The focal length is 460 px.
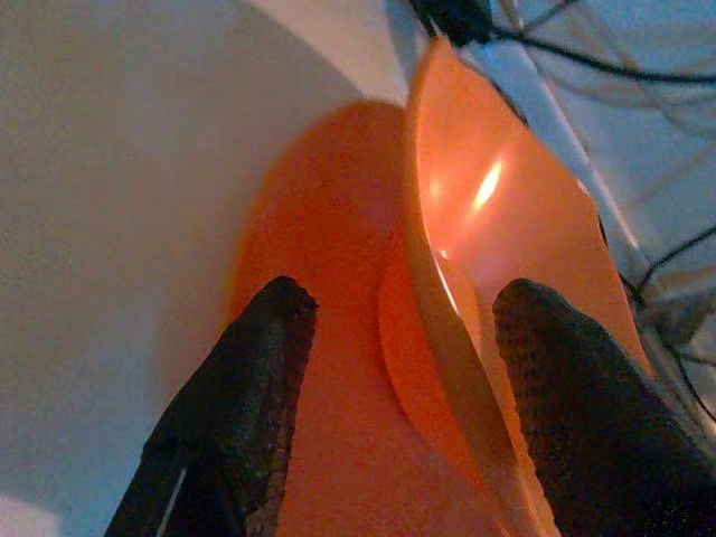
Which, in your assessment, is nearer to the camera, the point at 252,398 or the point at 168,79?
the point at 252,398

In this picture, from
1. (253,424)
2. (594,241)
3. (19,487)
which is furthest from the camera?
(594,241)

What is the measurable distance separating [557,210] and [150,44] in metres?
0.185

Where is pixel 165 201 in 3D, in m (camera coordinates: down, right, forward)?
(-0.020, -0.057, 0.131)

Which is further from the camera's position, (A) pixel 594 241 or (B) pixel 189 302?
(A) pixel 594 241

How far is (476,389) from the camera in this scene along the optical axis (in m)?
0.087

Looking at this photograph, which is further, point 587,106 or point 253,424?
point 587,106

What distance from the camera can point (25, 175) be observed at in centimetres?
10.7

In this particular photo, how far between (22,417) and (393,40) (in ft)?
0.897

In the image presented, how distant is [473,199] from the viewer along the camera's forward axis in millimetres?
202

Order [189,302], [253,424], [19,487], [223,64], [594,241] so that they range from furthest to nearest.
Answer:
1. [594,241]
2. [223,64]
3. [189,302]
4. [19,487]
5. [253,424]

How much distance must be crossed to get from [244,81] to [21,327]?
0.117m

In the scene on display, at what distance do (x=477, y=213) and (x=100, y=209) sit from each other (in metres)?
0.150

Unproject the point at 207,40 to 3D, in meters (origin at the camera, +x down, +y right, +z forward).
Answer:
(-0.084, -0.057, 0.165)

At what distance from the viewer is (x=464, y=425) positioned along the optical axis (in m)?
0.087

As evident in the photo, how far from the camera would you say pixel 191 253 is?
0.428 feet

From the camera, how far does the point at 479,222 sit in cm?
20.8

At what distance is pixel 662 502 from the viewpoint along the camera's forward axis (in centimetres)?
5.3

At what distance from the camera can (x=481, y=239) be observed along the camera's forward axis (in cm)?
21.2

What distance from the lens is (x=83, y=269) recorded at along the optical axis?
0.109 m

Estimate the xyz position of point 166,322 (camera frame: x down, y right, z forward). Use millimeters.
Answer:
(14, -51, 118)

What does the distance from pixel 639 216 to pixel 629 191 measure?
3.6 centimetres

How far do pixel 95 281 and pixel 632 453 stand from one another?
11.5cm
